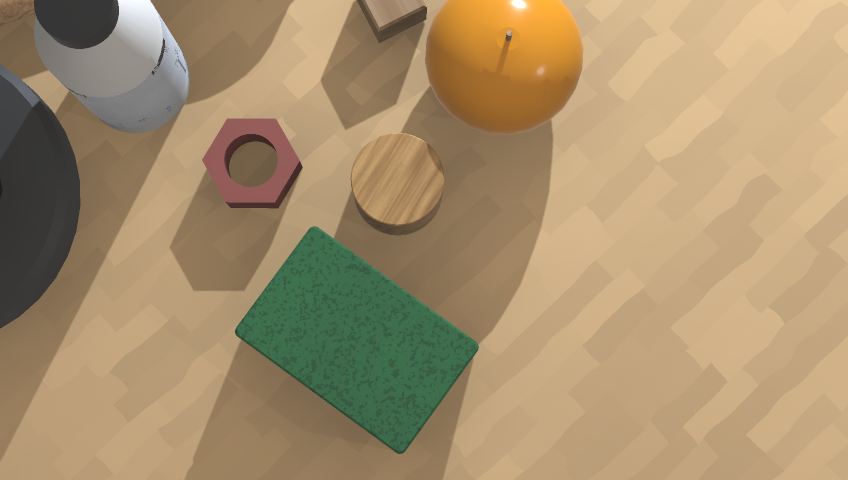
the nut seen at (235, 139) depth - 28.6 inches
Distance (the sponge seen at (357, 339), the nut seen at (235, 139)) - 4.3 inches
range the cylinder seen at (397, 183) to the bottle seen at (114, 60) - 5.5 inches
the bottle seen at (114, 60) z distance from camera - 25.0 inches
depth of the cylinder seen at (397, 183) - 27.7 inches
measured depth of the sponge seen at (357, 339) - 27.6 inches
depth reading for pixel (301, 353) - 27.5 inches
camera-to-pixel (342, 413) distance - 27.5 inches
